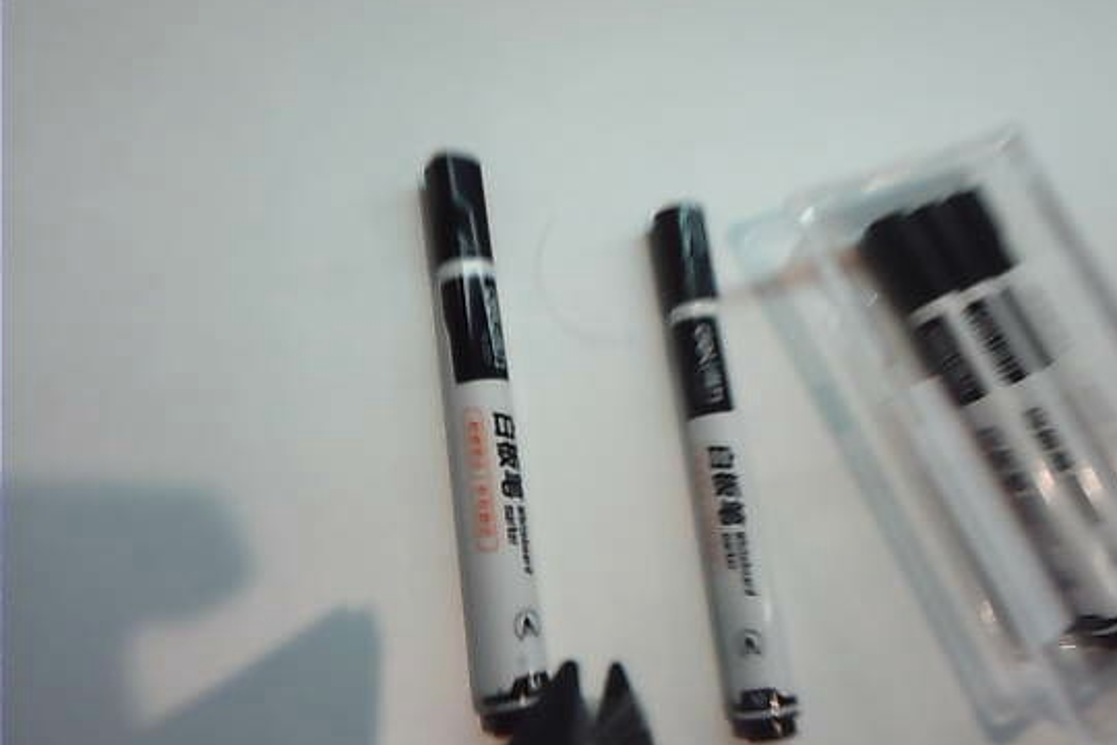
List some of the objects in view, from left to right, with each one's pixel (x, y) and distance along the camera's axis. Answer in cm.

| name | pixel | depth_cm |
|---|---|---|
| whiteboard marker | [507, 663] | 20.8 |
| whiteboard marker | [762, 704] | 22.4 |

